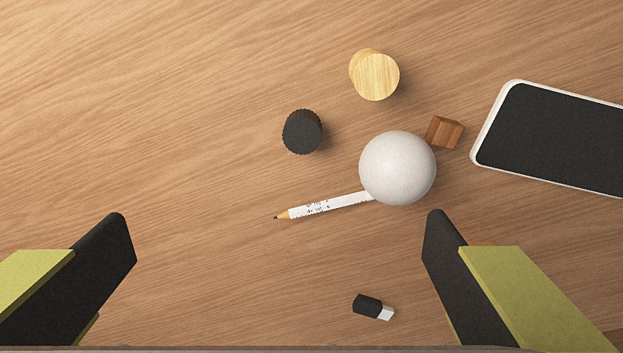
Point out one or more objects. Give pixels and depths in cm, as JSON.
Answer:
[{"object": "ball", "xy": [397, 168], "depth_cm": 21.2}, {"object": "cylinder", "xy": [373, 73], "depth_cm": 19.7}, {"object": "plug", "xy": [372, 307], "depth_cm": 32.8}, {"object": "pencil", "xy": [325, 205], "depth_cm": 27.8}, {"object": "block", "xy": [444, 132], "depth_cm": 23.5}, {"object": "phone", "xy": [554, 138], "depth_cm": 24.6}]

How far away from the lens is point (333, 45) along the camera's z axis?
0.749 ft

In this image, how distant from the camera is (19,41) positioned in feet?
0.764

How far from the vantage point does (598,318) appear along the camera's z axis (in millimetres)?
344

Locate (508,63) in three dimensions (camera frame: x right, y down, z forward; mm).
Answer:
(144, -83, 230)

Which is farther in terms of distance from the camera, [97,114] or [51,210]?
[51,210]

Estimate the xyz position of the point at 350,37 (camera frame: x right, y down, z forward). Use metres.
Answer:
(0.028, -0.099, 0.226)

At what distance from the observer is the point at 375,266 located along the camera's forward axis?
0.320m

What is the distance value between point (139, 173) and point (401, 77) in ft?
0.772

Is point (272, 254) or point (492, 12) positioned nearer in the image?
point (492, 12)

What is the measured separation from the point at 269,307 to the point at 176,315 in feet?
0.358

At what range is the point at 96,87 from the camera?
0.809 ft

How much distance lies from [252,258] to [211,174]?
3.89 inches

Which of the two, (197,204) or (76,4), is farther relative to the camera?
(197,204)

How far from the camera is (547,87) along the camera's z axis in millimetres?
230

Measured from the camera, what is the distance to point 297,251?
31.4 centimetres

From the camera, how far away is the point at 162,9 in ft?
0.725

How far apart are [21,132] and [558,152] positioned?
44.2 cm
